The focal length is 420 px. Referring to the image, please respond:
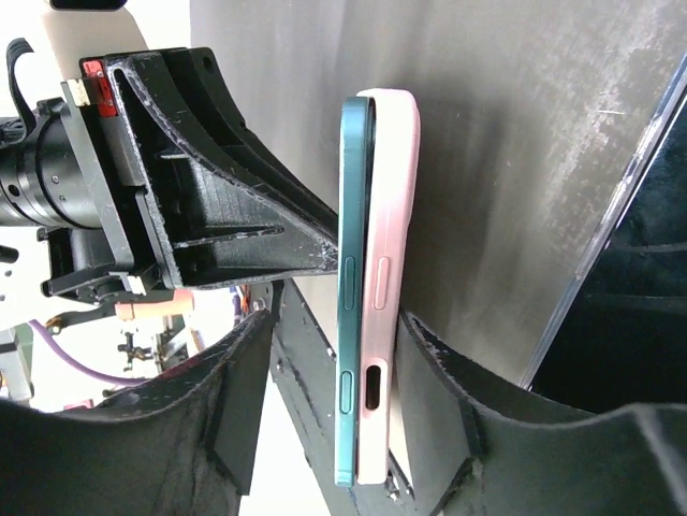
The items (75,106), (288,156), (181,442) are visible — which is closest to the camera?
(181,442)

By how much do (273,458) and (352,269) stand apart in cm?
38.2

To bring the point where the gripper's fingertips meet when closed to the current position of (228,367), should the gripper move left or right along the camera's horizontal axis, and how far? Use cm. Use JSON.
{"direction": "left", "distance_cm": 2.1}

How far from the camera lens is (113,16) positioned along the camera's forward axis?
17.3 cm

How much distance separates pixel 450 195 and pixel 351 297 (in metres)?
0.054

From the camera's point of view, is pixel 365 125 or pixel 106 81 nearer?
pixel 365 125

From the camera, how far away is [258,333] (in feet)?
0.393

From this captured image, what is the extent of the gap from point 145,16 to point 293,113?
0.392m

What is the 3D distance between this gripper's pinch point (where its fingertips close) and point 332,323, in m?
0.115

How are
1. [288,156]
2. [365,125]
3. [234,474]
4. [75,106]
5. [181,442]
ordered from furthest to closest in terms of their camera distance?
[288,156], [75,106], [365,125], [234,474], [181,442]

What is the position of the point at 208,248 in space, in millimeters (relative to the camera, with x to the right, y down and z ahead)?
(-62, -6, 195)

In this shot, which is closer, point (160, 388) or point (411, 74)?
point (160, 388)

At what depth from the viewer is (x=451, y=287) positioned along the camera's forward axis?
0.158 meters

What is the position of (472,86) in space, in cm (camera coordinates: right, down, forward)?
(4.2, -5.6, 13.4)

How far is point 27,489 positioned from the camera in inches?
1.41

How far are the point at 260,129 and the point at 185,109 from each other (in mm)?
166

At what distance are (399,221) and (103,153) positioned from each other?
125 mm

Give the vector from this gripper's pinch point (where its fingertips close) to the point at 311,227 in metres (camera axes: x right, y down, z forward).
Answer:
(-0.010, -0.035, 0.034)

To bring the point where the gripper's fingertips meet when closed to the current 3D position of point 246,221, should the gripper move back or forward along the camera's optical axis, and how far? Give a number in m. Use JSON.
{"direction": "forward", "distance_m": 0.038}

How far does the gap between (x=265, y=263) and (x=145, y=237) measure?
0.056 meters

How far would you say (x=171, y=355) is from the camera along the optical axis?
2.864m

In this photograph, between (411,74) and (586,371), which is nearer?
(586,371)

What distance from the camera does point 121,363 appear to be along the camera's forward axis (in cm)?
311.7

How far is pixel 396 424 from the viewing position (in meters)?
0.210

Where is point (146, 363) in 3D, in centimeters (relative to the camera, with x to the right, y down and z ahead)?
(-132.0, 68.5, 280.4)

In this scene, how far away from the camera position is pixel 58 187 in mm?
187

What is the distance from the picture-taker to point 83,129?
15.9cm
